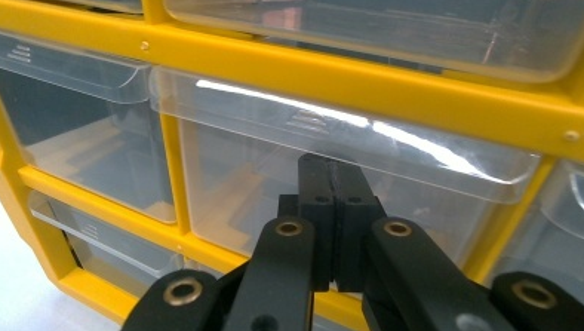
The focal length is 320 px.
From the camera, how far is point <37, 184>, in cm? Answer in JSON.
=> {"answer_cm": 19.5}
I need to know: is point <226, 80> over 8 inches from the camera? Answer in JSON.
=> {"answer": false}
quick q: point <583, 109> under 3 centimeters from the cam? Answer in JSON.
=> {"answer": false}
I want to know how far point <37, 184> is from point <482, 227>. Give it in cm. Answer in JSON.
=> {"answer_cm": 23.3}
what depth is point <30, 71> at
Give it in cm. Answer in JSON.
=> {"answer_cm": 13.3}
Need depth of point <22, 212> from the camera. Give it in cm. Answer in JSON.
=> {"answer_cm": 20.6}
